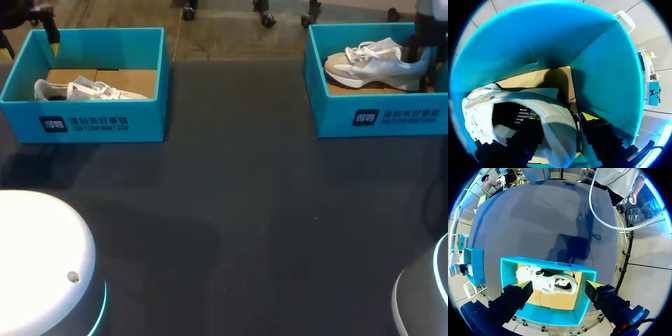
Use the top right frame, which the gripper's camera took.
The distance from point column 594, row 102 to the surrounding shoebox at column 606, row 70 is 49 mm.
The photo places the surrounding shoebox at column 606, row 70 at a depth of 61 mm.
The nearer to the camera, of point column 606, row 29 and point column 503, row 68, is point column 606, row 29.
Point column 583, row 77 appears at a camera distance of 109 mm.
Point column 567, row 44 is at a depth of 67 mm.
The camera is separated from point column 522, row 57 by 72 mm.
